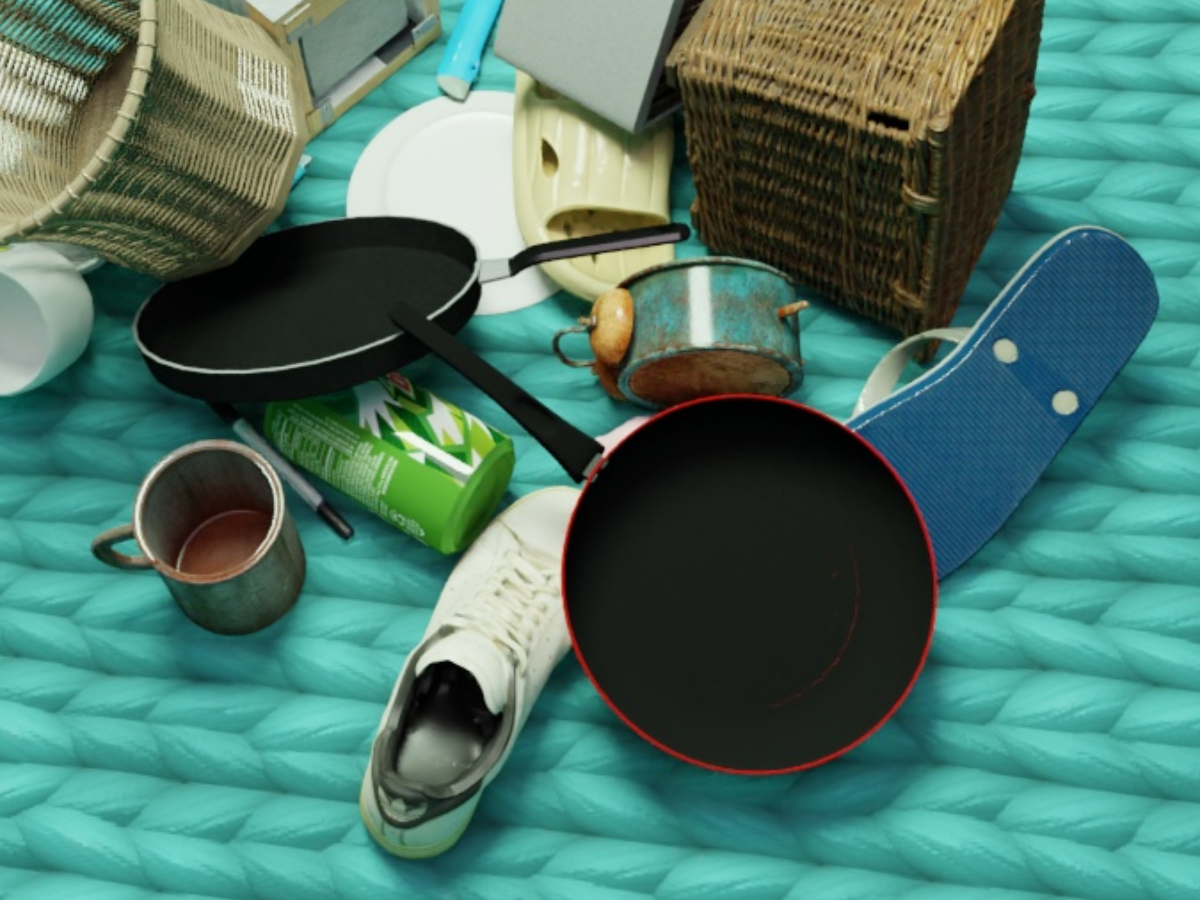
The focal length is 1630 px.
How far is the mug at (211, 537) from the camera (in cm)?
99.2
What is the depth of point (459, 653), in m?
0.902
